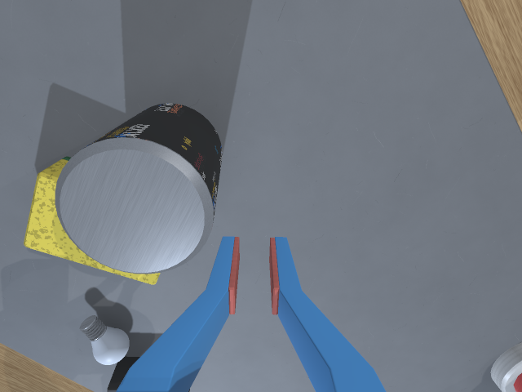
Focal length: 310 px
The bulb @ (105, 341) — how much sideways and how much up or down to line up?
Left by 14.4 cm, then down by 18.4 cm.

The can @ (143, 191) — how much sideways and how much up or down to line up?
Left by 5.1 cm, then up by 0.7 cm.

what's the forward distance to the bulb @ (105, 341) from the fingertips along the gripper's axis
11.4 cm.

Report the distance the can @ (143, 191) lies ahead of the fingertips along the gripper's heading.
3.6 cm.

